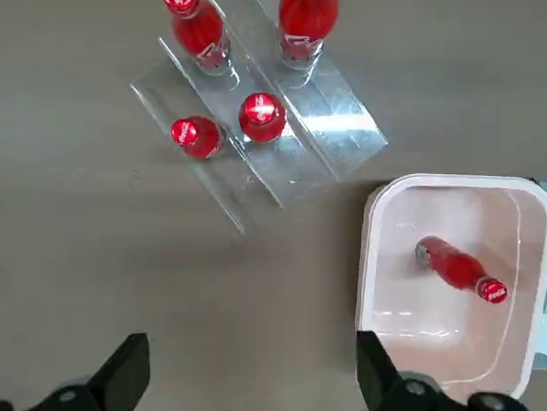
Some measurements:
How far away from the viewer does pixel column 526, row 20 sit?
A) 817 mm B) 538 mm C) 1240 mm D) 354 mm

B) 538 mm

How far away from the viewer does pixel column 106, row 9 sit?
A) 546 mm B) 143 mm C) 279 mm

A) 546 mm

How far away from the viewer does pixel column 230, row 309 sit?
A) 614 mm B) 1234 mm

A) 614 mm

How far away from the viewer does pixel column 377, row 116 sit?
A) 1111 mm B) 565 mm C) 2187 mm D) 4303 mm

B) 565 mm

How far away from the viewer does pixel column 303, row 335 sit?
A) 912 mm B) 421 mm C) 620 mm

C) 620 mm

